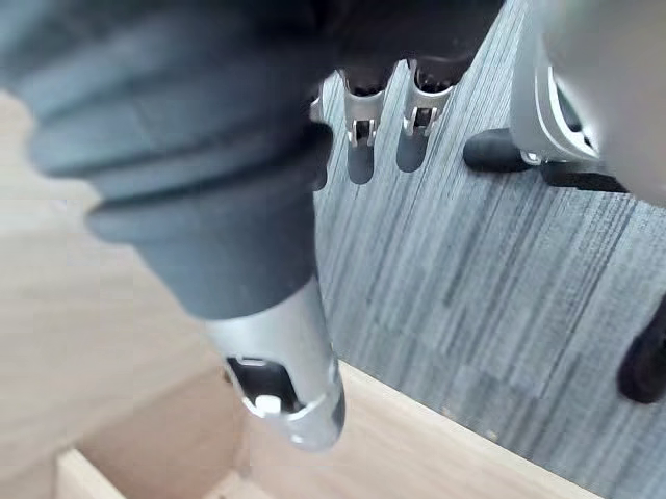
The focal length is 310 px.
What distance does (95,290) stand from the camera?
0.359m

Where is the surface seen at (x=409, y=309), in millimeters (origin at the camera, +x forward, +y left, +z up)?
(620, -168, -95)

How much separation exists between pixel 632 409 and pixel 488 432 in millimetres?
220

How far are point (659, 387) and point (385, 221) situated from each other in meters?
0.498

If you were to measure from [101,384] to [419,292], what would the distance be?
20.37 inches

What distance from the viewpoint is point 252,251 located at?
0.046 m

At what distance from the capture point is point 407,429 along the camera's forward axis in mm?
585

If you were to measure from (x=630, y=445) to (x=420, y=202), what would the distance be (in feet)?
1.689

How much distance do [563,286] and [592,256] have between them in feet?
0.200

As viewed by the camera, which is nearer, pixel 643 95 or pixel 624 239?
pixel 643 95

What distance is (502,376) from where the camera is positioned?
1.827ft

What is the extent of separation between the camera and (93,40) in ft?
0.100

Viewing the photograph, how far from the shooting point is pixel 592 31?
0.432 feet

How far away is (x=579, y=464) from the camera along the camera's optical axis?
0.515m

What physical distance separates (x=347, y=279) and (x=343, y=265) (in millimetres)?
30

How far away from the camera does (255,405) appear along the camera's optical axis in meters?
0.063

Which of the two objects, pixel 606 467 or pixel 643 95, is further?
pixel 606 467

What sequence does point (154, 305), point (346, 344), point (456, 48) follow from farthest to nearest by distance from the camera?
point (346, 344), point (154, 305), point (456, 48)

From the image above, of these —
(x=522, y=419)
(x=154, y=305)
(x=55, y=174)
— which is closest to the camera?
(x=55, y=174)

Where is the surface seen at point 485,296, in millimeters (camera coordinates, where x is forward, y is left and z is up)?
(558, -286, -63)

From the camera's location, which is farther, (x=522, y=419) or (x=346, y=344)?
(x=346, y=344)

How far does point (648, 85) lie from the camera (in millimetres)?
121

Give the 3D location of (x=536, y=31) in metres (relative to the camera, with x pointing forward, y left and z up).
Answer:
(0.204, -0.139, 0.151)
